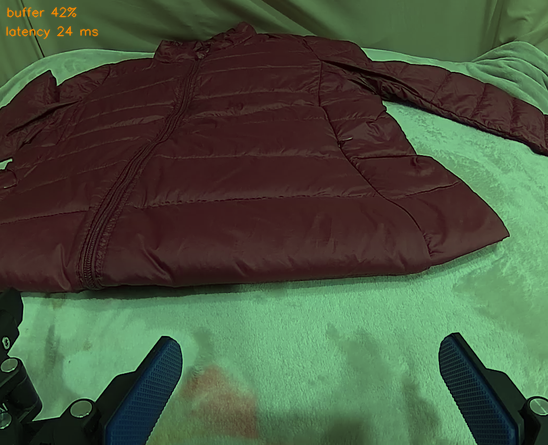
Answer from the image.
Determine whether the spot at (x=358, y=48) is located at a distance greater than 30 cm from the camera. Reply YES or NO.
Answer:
YES
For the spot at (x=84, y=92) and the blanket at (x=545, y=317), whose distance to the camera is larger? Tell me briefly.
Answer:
It would be the spot at (x=84, y=92).
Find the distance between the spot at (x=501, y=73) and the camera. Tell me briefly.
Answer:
Maybe 45.6 cm.
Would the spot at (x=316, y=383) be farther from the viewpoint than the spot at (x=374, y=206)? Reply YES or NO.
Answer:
NO
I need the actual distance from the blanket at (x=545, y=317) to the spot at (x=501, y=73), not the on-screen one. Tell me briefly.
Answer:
Just about 53.8 cm.
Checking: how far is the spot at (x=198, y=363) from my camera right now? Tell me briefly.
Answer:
It's about 13.6 cm away.
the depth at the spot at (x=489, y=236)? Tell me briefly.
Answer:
17.8 cm, roughly.
